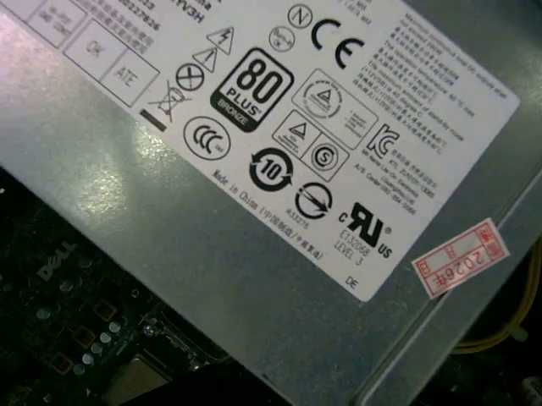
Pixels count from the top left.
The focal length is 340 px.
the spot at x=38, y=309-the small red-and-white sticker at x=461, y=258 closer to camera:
small red-and-white sticker at x=461, y=258
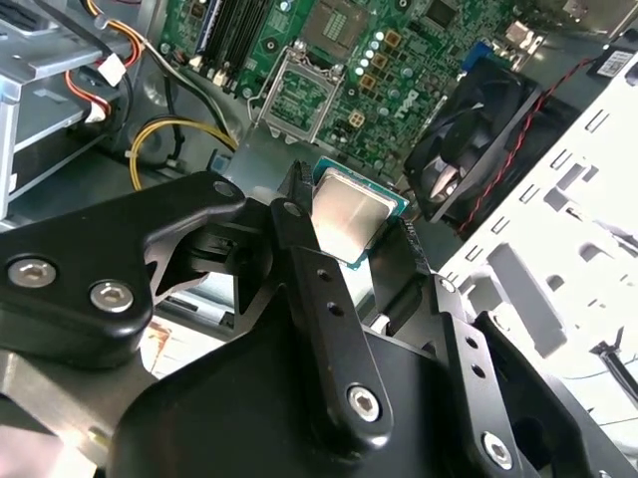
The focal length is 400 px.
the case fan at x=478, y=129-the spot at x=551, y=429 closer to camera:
spot at x=551, y=429
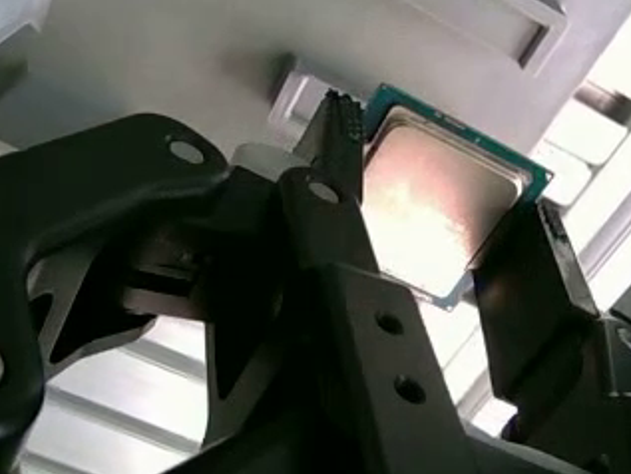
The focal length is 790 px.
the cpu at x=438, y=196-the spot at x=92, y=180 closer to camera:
spot at x=92, y=180
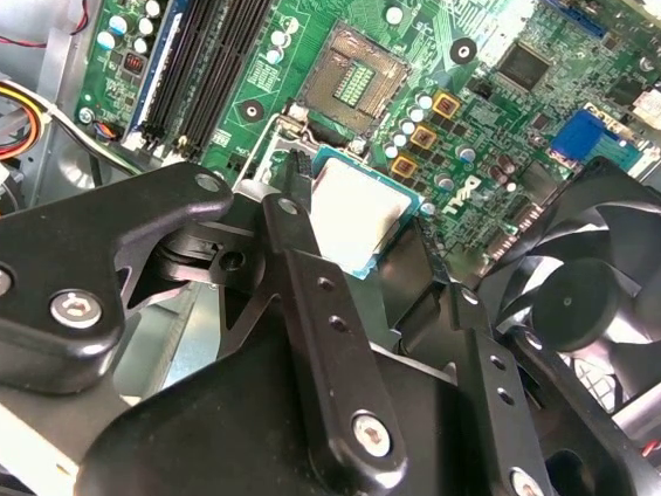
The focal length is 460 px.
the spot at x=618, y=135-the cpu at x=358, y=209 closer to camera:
cpu at x=358, y=209
